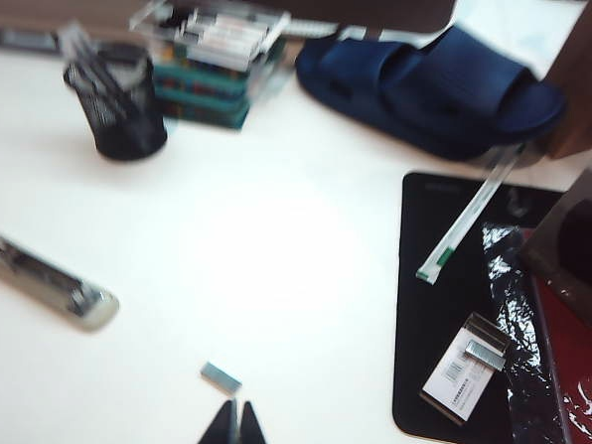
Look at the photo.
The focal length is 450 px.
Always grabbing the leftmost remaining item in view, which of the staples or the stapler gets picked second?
the staples

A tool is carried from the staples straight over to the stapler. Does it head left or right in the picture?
left

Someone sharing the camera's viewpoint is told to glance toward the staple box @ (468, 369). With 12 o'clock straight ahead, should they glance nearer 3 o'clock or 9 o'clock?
3 o'clock

